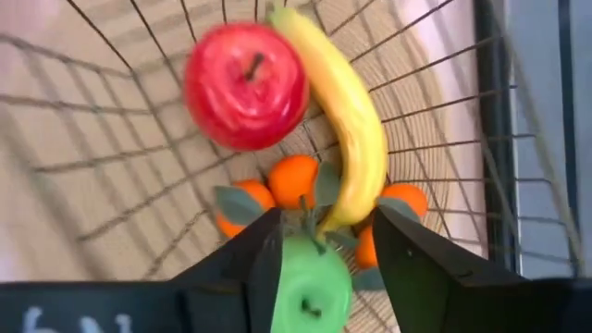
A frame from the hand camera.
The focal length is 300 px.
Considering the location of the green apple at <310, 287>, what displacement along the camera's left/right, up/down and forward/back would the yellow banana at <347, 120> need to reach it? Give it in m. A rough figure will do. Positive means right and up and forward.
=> [-0.03, -0.11, -0.02]
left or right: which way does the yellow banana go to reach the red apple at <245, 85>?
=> left
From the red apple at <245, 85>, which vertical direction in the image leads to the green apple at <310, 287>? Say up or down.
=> down
